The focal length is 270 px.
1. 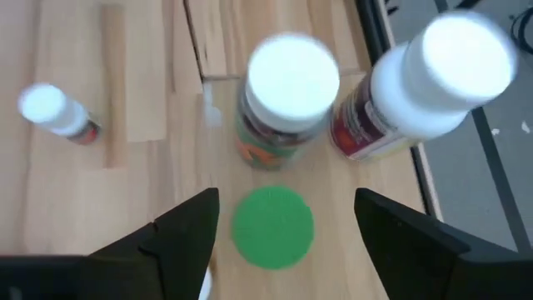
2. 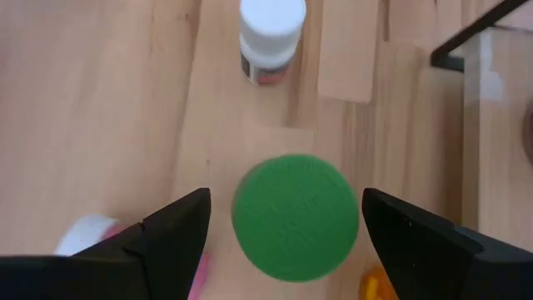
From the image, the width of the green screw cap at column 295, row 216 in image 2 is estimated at 4 cm.
